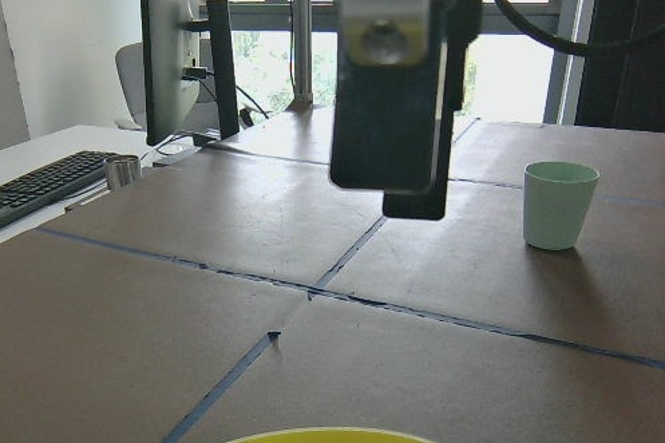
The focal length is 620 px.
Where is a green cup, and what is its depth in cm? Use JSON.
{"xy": [558, 186], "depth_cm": 64.6}
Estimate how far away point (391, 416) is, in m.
0.453
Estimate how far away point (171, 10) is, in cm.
100.2
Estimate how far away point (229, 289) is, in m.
0.636
